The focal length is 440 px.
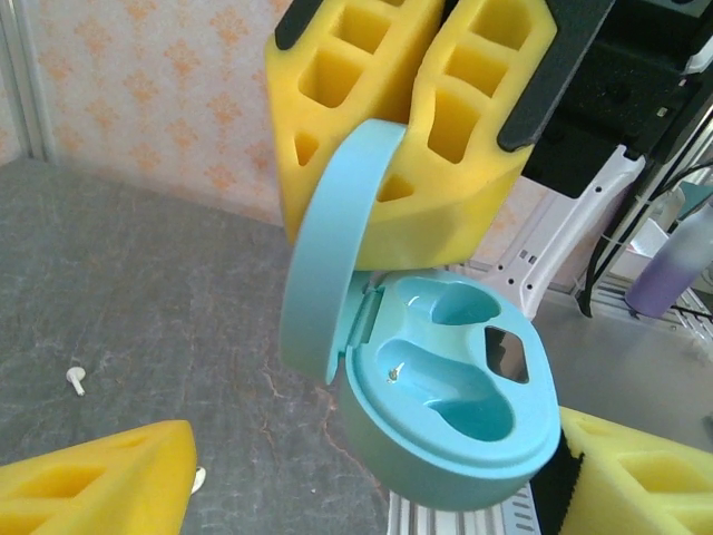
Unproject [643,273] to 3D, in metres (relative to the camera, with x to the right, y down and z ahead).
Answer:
(0.537, 0.009, 0.798)

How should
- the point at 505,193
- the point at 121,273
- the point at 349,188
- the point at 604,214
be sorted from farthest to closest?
1. the point at 604,214
2. the point at 121,273
3. the point at 505,193
4. the point at 349,188

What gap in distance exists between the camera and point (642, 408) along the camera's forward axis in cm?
61.0

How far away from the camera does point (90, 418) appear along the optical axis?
424 millimetres

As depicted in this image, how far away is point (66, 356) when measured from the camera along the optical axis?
18.59 inches

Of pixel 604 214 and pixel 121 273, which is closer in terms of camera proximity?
pixel 121 273

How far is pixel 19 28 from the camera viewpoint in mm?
672

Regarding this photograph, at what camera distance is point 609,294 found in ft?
2.71

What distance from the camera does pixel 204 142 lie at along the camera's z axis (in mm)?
754

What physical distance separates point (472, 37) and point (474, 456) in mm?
72

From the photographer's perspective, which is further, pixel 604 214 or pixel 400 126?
pixel 604 214

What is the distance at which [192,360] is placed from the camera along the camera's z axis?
0.51m

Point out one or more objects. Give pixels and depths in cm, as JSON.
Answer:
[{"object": "white earbud", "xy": [75, 380], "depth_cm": 44.2}]

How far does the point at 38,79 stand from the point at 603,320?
1.04 meters

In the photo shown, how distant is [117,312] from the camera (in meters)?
0.53

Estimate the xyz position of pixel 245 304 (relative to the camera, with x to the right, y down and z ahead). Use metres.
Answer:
(-0.143, 0.049, 0.596)

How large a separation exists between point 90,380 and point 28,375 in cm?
5.9

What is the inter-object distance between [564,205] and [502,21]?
1.219ft
